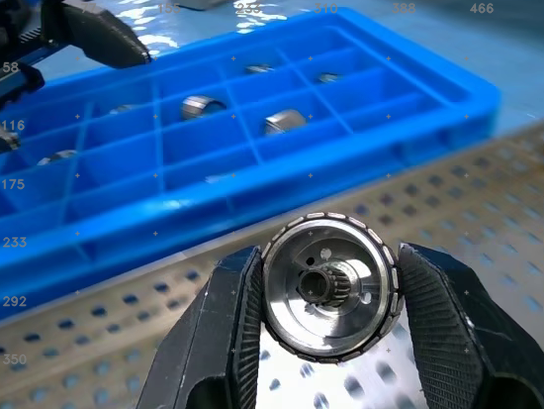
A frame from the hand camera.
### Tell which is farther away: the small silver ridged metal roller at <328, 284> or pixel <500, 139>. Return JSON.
{"result": "pixel <500, 139>"}

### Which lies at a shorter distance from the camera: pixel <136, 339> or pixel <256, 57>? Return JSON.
{"result": "pixel <136, 339>"}

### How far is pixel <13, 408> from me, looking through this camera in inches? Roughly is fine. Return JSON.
{"result_in": 7}

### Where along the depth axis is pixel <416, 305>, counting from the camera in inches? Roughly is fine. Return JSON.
{"result_in": 4}

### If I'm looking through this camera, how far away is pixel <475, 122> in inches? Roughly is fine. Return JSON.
{"result_in": 8}

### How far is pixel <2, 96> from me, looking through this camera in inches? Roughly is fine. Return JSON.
{"result_in": 8}

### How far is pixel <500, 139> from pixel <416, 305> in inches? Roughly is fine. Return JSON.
{"result_in": 6}

